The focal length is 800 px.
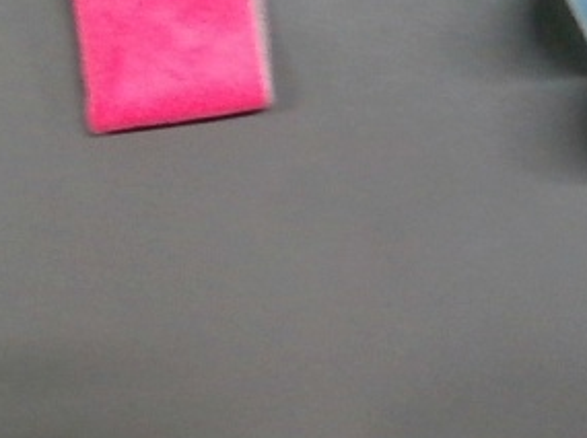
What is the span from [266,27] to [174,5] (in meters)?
0.064

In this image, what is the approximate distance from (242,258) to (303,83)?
0.126 metres

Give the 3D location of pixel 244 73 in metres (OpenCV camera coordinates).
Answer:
(-0.033, -0.095, 0.525)

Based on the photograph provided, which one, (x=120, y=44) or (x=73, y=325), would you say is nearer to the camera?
(x=120, y=44)

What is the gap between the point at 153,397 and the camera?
22.16 inches

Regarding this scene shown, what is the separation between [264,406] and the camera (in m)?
0.572

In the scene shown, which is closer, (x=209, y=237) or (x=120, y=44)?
(x=120, y=44)

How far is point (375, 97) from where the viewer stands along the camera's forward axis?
553 mm

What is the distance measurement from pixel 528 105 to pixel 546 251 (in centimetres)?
10.3

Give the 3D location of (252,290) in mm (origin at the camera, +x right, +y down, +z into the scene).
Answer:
(-30, 51, 561)

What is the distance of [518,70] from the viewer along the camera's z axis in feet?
1.843

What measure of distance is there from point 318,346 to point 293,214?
0.317ft

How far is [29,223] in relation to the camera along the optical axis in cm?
53.7

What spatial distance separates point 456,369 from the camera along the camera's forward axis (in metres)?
0.585

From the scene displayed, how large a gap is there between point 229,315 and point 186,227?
0.070 meters

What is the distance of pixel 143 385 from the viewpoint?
561 mm

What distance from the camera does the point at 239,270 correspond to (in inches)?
21.96

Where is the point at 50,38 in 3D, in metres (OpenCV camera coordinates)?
(-0.162, -0.120, 0.523)

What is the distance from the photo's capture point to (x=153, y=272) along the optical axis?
55.1cm

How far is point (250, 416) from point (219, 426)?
0.078 ft
